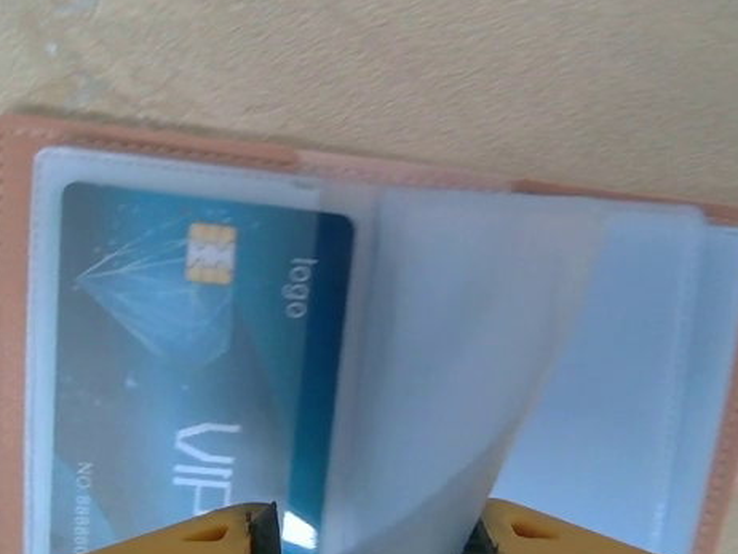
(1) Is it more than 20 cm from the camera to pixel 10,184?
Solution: nope
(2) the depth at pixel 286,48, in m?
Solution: Looks like 0.123 m.
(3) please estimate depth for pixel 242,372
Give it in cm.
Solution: Estimated at 12.4 cm.
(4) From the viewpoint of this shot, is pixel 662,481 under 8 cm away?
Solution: nope
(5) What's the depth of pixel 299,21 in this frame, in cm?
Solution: Somewhere near 12.2 cm.
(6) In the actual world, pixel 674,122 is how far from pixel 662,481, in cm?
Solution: About 7.7 cm.
